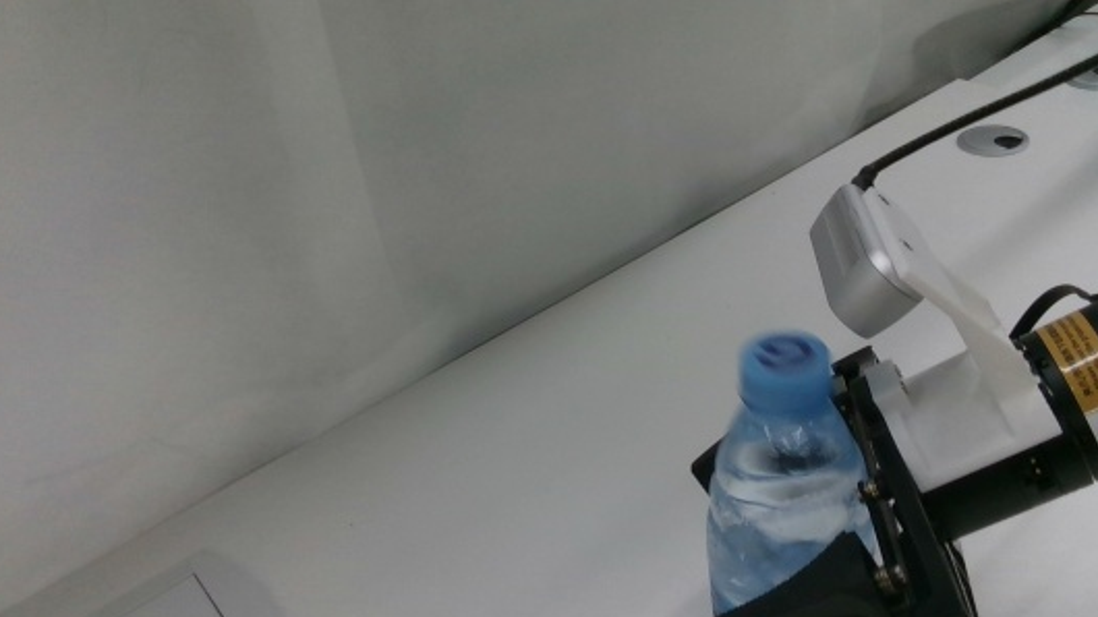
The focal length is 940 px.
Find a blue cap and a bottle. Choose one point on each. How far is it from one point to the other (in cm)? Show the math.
Blue cap: at (788, 357), depth ≈ 30.0 cm
Bottle: at (792, 473), depth ≈ 30.4 cm
Offset in the image plane ≈ 3.8 cm
Depth offset = 30.4 − 30.0 = 0.4 cm
Distance = √(offset in the image plane² + depth offset²) = √(3.8² + 0.4²) = 3.8 cm
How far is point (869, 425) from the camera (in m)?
0.30
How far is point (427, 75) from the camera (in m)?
0.50
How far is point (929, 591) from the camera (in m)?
0.25
